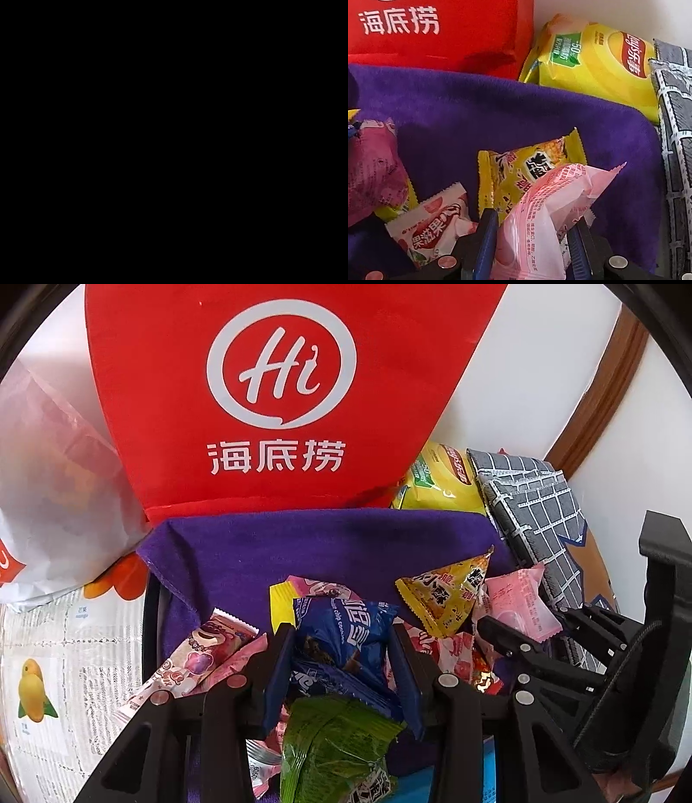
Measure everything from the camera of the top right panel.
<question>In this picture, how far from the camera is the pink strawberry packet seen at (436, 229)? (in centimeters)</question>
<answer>Approx. 13.9 cm.</answer>
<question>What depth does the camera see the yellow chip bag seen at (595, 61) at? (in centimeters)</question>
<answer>Approx. 21.6 cm.</answer>
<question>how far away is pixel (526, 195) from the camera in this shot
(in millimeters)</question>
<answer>Approx. 102 mm.</answer>
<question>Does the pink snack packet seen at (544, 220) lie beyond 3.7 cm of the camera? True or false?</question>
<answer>True.</answer>
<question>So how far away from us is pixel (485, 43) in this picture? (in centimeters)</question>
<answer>Approx. 18.8 cm.</answer>
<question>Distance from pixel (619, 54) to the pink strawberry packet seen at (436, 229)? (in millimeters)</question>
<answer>Approx. 223 mm.</answer>
